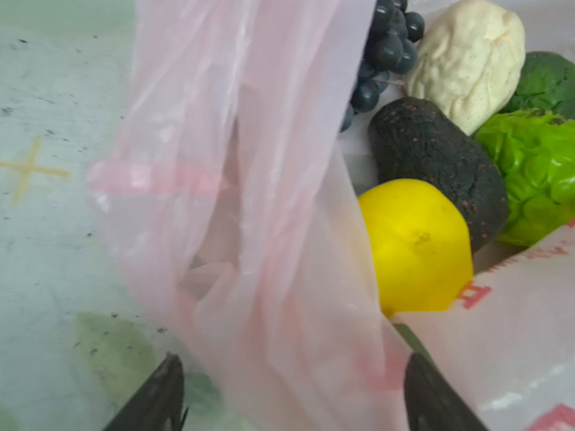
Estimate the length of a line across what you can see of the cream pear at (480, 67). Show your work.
Physical size ~ 5.8 cm
Opposite edges: (427, 32), (515, 90)
Size in the image = sqrt((515 - 427)**2 + (90 - 32)**2) = 105 px
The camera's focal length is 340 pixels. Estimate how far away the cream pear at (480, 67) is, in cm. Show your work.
Depth = focal length * physical size / size in the image = 340 * 5.8 / 105 = 18.8 cm
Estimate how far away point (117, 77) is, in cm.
18.5
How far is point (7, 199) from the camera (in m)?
0.151
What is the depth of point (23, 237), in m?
0.148
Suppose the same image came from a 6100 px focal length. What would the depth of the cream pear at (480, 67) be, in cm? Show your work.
Depth = focal length * physical size / size in the image = 6100 * 5.8 / 105 = 337.0 cm
